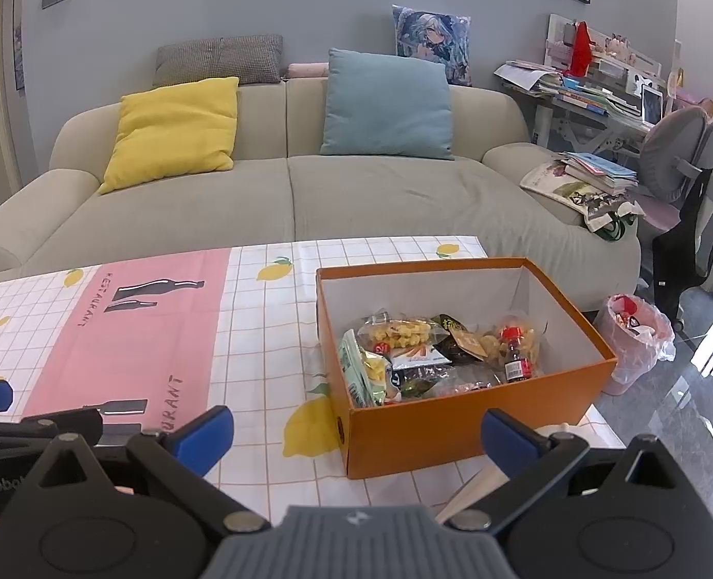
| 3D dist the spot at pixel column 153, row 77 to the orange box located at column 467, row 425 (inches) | 64 |
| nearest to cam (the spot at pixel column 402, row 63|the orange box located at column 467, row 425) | orange box located at column 467, row 425 |
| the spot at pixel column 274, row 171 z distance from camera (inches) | 44 |
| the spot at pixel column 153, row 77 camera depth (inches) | 49 |
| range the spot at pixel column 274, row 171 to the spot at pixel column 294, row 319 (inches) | 28 |
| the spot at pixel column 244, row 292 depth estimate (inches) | 24 |
